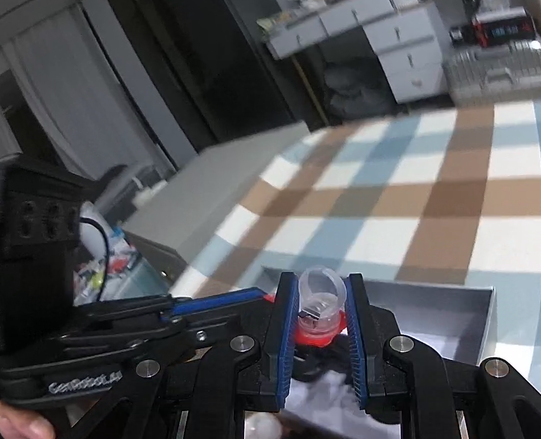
point [446, 260] camera distance	0.23 metres
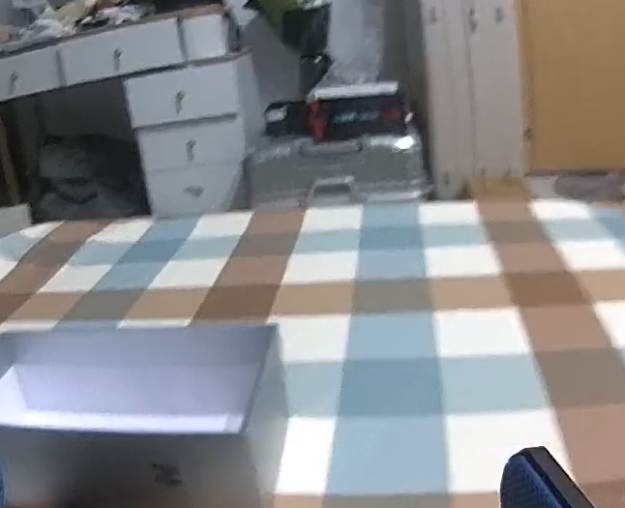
point [586, 16] camera distance	1.95 metres
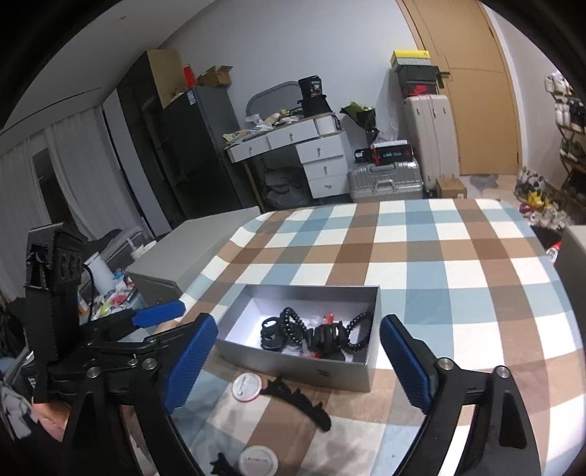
point [436, 93] camera distance	1.03 metres
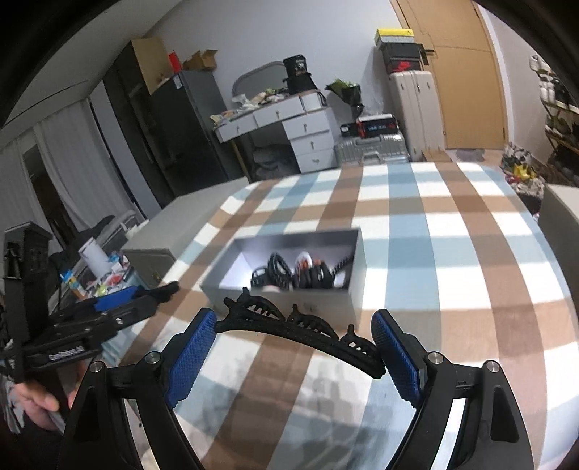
point [368, 411] camera distance	0.14 metres
